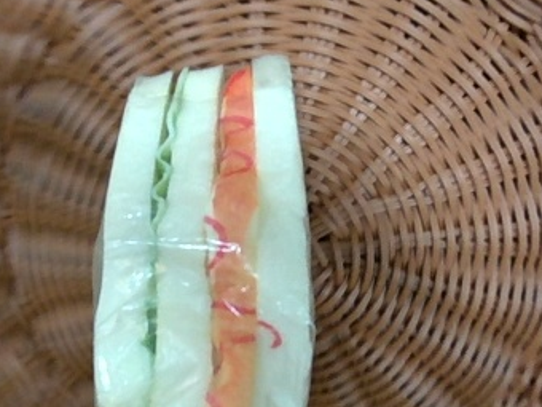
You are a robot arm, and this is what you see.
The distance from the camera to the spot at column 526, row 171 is 21.9 cm.
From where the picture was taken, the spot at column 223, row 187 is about 15.2 cm away.
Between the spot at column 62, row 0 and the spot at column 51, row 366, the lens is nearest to the spot at column 62, row 0.
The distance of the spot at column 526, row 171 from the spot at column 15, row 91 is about 18.6 cm.
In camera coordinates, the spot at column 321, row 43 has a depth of 21.9 cm.
